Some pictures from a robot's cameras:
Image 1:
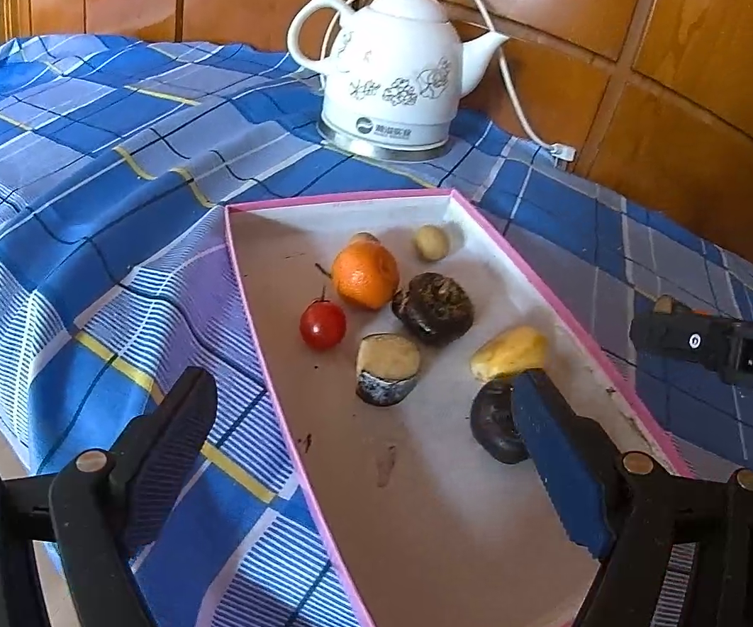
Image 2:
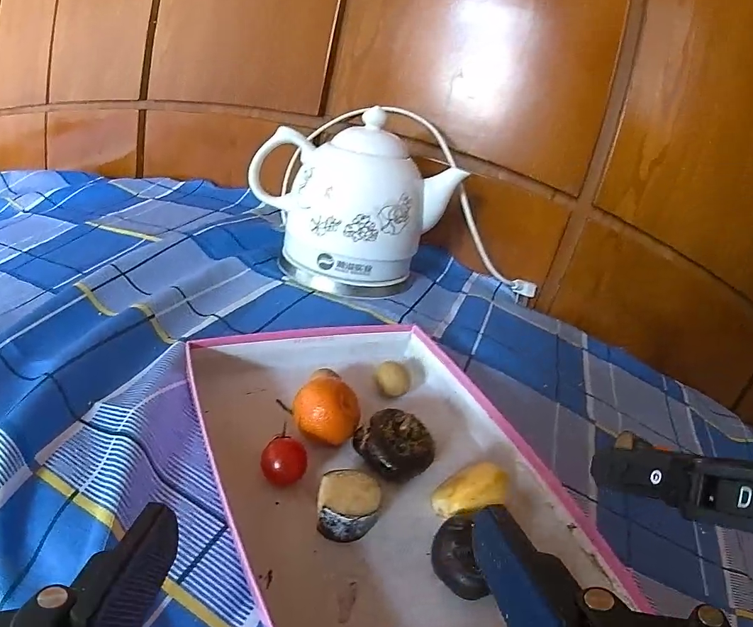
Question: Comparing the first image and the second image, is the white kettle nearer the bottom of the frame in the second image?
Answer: yes

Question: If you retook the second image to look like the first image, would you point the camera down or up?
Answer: down

